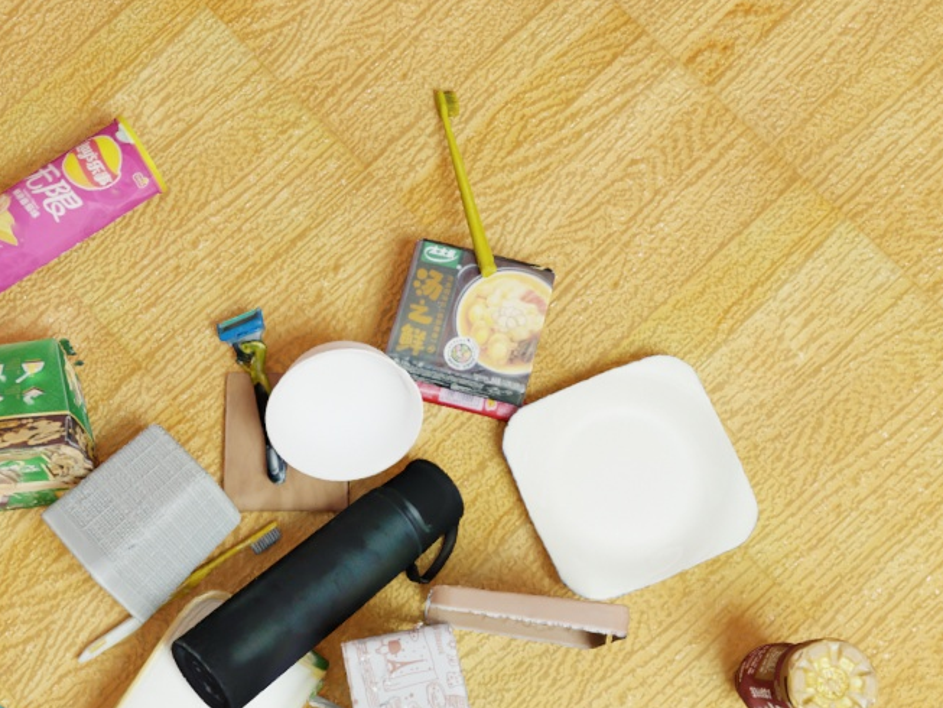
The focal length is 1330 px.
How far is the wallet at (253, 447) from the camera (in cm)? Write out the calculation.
Opposite edges: (225, 373), (346, 506)
Real span parallel to the image plane ≈ 14.3 cm
Span in the image = √((346 − 225)² + (506 − 373)²) = 180 px
Depth = focal length × real span ÷ span in the image = 1330 × 14.3 ÷ 180 = 105.7 cm
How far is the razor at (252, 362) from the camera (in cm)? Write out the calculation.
Opposite edges: (237, 314), (280, 483)
Real span parallel to the image plane ≈ 13.8 cm
Span in the image = √((280 − 237)² + (483 − 314)²) = 174 px
Depth = focal length × real span ÷ span in the image = 1330 × 13.8 ÷ 174 = 105.5 cm
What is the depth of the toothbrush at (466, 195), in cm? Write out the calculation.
Opposite edges: (443, 89), (487, 277)
Real span parallel to the image plane ≈ 15.4 cm
Span in the image = √((487 − 443)² + (277 − 89)²) = 193 px
Depth = focal length × real span ÷ span in the image = 1330 × 15.4 ÷ 193 = 106.1 cm
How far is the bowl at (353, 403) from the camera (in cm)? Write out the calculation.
Opposite edges: (264, 413), (423, 413)
Real span parallel to the image plane ≈ 12.2 cm
Span in the image = 423 − 264 = 159 px
Depth = focal length × real span ÷ span in the image = 1330 × 12.2 ÷ 159 = 102.1 cm
